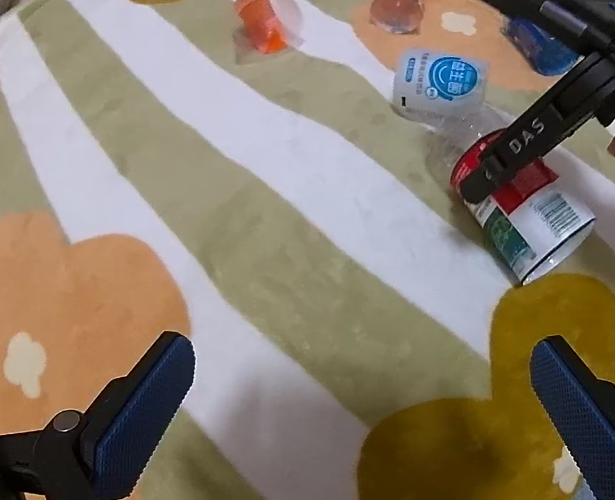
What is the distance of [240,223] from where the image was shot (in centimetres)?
26.3

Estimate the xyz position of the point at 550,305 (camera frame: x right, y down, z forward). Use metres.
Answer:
(0.157, 0.039, 0.227)

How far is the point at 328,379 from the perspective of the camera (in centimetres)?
20.9

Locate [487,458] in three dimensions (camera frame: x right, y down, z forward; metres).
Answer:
(0.096, 0.119, 0.187)

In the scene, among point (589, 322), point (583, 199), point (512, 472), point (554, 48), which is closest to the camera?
point (512, 472)

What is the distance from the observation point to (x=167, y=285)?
0.25 meters

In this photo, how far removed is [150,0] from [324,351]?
1.471 feet

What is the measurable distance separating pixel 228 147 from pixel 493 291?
0.22 m

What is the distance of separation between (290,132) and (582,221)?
0.22 m

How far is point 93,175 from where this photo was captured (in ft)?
0.98

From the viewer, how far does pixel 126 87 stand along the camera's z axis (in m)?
0.35

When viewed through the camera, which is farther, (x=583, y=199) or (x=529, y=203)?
(x=583, y=199)

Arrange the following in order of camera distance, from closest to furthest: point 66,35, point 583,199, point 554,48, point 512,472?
point 512,472 < point 583,199 < point 554,48 < point 66,35

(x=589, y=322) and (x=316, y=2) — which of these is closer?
(x=589, y=322)

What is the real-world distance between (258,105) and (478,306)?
0.24 metres

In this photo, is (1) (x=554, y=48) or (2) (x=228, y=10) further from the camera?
(2) (x=228, y=10)

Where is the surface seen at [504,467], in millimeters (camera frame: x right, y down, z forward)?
(107, 127, 185)

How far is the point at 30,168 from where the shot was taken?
1.012ft

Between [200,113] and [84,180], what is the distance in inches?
4.60

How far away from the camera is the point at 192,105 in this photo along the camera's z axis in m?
0.34

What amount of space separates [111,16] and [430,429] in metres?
0.52

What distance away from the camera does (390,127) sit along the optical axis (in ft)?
1.01

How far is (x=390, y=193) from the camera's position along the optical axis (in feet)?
0.89
